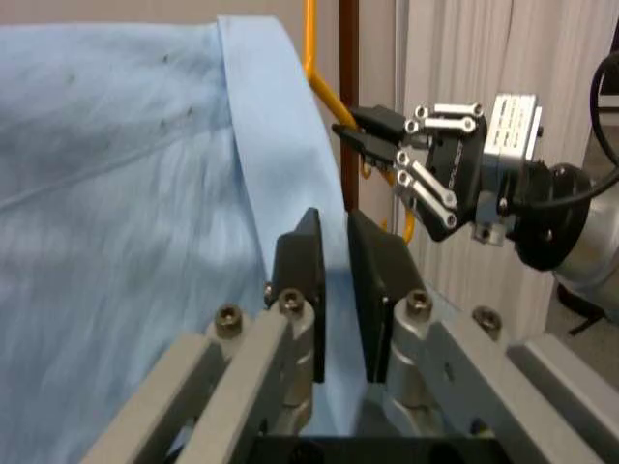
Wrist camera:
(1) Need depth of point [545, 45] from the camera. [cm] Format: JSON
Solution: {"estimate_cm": 81.3}
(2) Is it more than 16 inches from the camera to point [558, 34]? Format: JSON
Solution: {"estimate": true}
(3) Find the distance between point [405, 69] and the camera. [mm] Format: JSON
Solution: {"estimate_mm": 1031}
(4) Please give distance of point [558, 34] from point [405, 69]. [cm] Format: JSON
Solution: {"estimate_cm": 39.5}
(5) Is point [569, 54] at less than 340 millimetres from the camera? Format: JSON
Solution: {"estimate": false}
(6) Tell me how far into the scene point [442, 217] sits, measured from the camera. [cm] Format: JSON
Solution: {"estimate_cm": 23.3}
